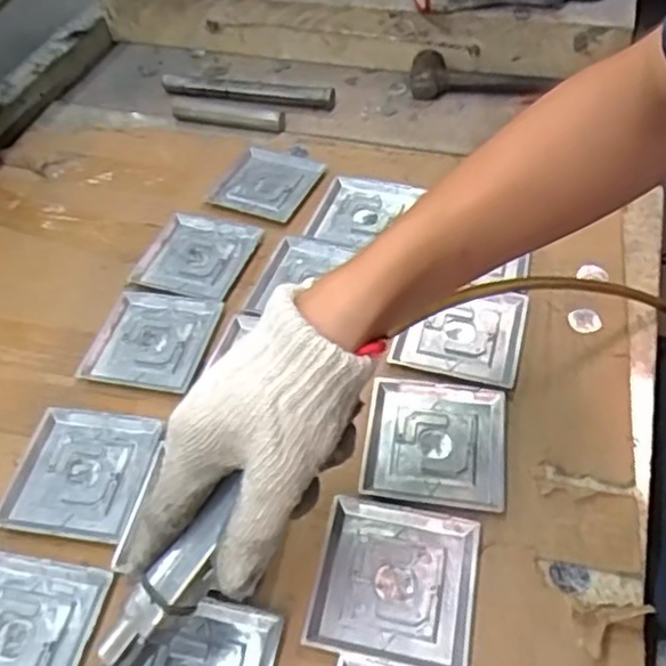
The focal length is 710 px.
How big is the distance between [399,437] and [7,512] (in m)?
0.26

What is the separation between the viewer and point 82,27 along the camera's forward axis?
34.66 inches

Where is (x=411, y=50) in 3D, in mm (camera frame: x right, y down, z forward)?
(83, -299, 738)

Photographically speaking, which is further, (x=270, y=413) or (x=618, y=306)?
(x=618, y=306)

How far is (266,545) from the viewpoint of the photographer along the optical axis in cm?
34.3

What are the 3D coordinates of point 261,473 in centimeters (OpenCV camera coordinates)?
(-3.3, 6.5, 33.3)

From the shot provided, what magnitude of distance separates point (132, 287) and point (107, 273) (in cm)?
4.6

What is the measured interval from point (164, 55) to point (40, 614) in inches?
26.22

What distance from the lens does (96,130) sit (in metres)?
0.76

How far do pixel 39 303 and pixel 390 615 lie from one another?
0.38 m

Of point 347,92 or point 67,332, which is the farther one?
point 347,92

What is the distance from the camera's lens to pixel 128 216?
2.167 feet

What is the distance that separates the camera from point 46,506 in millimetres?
466

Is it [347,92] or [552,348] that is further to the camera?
[347,92]

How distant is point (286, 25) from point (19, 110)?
0.32 m

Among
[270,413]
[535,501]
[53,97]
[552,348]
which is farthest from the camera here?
[53,97]

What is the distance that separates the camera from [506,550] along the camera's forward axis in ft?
1.42

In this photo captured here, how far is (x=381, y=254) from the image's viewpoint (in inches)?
13.53

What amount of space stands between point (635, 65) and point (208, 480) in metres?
0.31

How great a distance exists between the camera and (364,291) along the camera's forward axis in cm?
33.5

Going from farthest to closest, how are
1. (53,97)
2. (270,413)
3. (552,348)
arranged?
(53,97)
(552,348)
(270,413)

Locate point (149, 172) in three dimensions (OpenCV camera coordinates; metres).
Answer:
(-0.184, -0.161, 0.701)

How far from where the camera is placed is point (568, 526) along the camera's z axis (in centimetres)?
43.8
